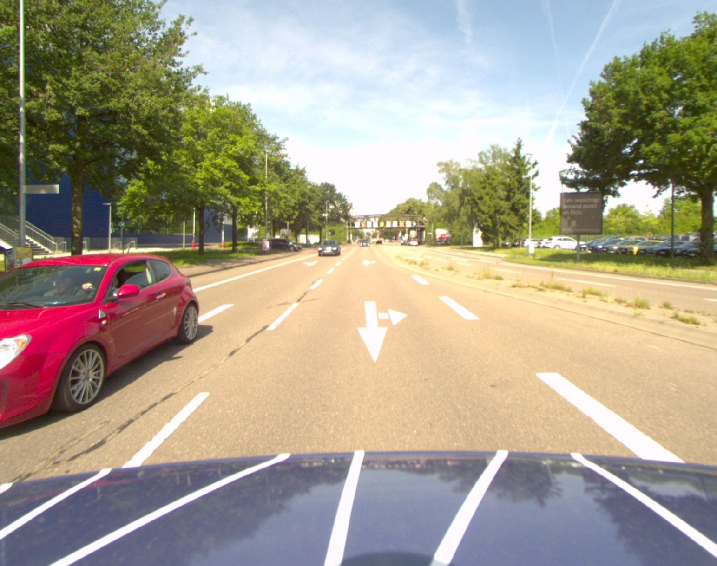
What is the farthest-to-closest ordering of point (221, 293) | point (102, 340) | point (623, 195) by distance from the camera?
point (623, 195), point (221, 293), point (102, 340)

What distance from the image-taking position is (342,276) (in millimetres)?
18702

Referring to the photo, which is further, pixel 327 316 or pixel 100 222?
pixel 100 222

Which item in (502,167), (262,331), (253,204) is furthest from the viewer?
(502,167)

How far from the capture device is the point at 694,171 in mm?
21011

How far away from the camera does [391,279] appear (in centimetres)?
1691

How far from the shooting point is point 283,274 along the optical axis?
19.9 m

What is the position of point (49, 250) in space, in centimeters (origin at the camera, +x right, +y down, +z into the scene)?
(-2303, -249, 3145)

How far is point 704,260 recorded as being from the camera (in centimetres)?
2349

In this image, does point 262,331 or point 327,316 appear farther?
point 327,316

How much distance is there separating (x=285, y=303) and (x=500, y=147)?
61181 millimetres

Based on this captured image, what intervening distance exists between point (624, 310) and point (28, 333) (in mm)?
9116

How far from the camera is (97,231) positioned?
43345mm

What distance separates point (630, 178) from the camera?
85.1ft

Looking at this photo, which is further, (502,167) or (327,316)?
(502,167)

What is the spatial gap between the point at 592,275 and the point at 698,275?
4054 millimetres

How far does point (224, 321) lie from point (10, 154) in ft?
34.7

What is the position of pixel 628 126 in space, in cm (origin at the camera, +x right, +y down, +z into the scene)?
(1375, -799, 2079)

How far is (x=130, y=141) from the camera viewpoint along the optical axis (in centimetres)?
1817

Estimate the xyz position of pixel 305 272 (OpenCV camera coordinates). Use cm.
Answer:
(-261, -56, 2083)

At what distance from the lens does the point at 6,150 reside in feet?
43.0

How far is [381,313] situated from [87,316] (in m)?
5.96

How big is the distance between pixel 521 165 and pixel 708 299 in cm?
4031
